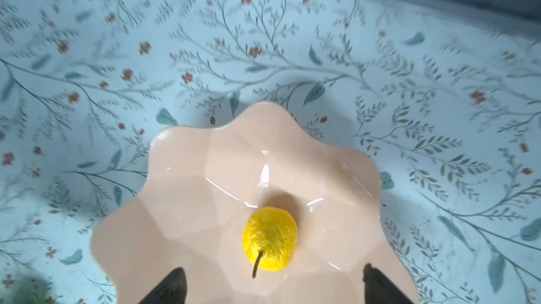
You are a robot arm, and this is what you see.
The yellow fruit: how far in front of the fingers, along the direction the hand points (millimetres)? 81 millimetres
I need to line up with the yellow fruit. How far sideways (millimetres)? 5 millimetres to the left
